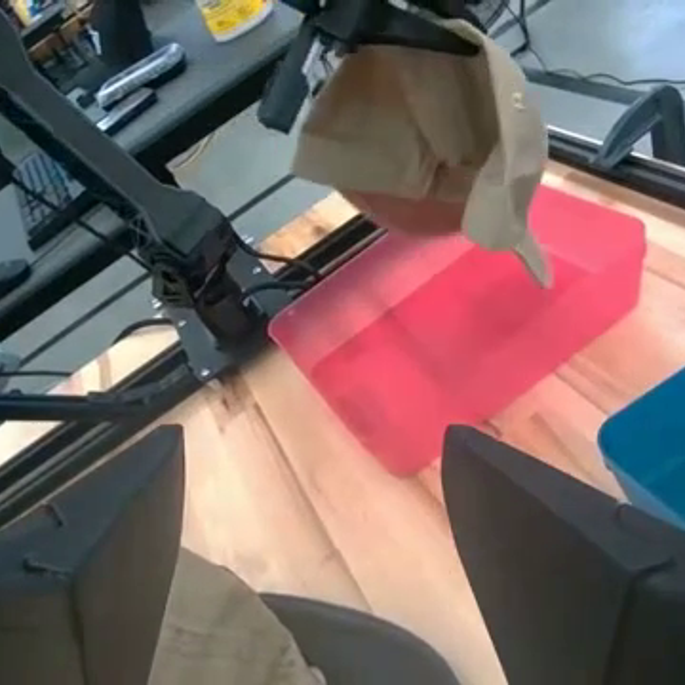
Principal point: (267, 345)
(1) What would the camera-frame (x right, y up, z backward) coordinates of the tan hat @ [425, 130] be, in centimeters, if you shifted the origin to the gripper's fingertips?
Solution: 9.1, 15.4, -27.4
